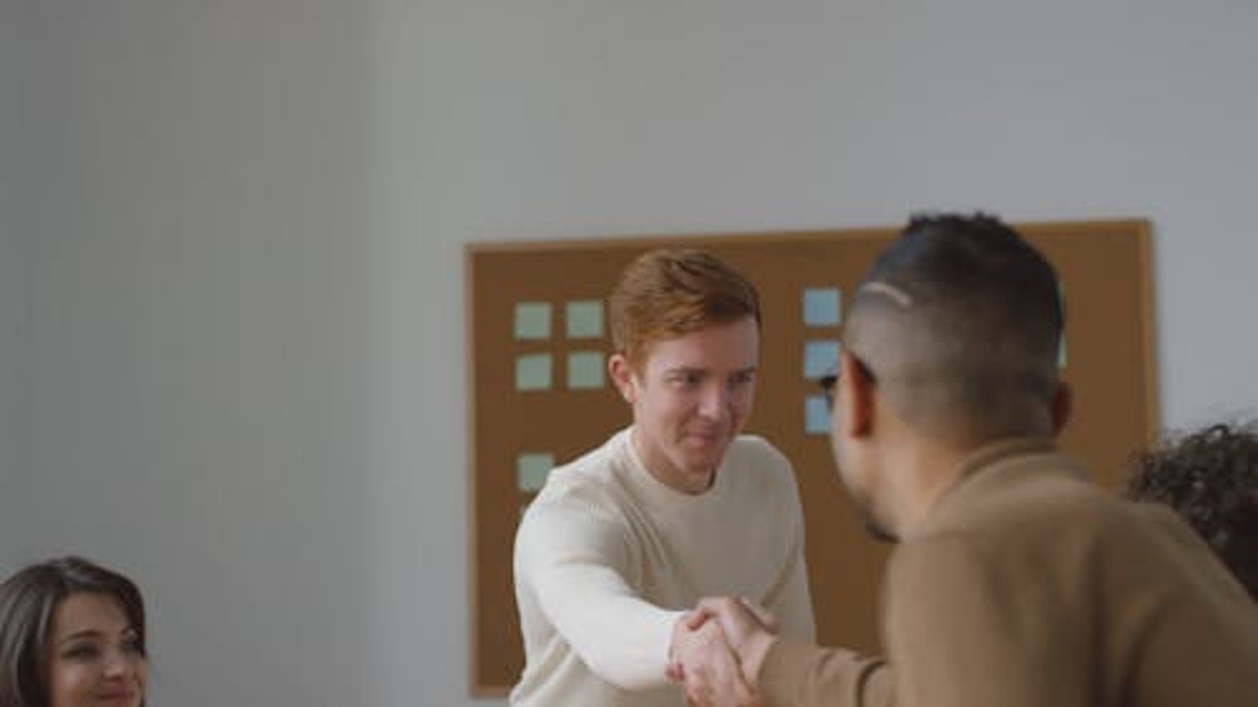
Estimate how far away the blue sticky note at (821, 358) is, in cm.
477.3
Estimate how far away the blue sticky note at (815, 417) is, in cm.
474.6
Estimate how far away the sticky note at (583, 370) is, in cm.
484.0
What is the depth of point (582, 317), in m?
4.848
